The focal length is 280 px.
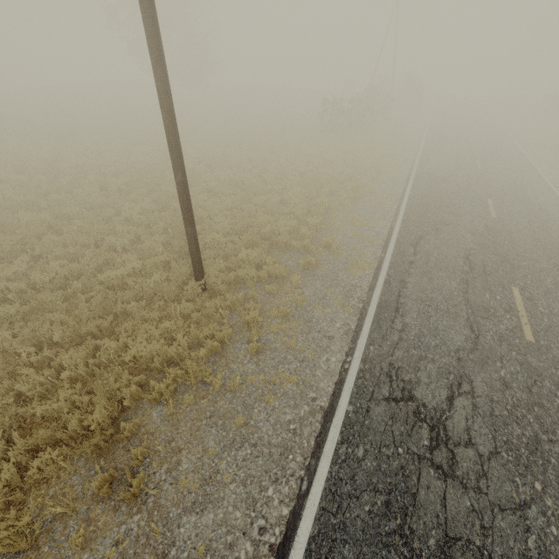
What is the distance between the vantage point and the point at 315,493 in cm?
433

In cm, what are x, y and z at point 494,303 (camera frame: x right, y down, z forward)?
(594, 66, 771)

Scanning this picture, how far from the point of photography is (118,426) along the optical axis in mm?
5172

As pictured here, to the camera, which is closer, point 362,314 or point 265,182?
point 362,314

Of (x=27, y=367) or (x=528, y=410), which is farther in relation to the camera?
(x=27, y=367)

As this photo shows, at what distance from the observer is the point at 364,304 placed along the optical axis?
7773 mm

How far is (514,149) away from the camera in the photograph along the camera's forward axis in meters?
21.8

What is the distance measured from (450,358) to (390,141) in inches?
841

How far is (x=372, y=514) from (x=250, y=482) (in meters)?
1.90

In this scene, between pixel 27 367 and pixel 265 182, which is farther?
pixel 265 182

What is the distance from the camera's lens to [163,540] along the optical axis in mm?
3963

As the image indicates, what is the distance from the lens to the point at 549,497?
4.30 m

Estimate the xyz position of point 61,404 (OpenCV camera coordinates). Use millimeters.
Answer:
(-3953, 2274, 5070)

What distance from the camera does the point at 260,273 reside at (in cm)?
827

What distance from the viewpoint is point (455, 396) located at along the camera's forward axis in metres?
5.55

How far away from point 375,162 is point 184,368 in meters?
17.7

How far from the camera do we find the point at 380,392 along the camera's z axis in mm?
5617

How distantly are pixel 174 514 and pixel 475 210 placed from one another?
14696mm

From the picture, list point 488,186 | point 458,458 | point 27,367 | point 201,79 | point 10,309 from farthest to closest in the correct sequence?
point 201,79, point 488,186, point 10,309, point 27,367, point 458,458

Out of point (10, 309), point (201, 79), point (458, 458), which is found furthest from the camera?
point (201, 79)

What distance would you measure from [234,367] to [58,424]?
3.36 m

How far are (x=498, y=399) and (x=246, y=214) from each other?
371 inches
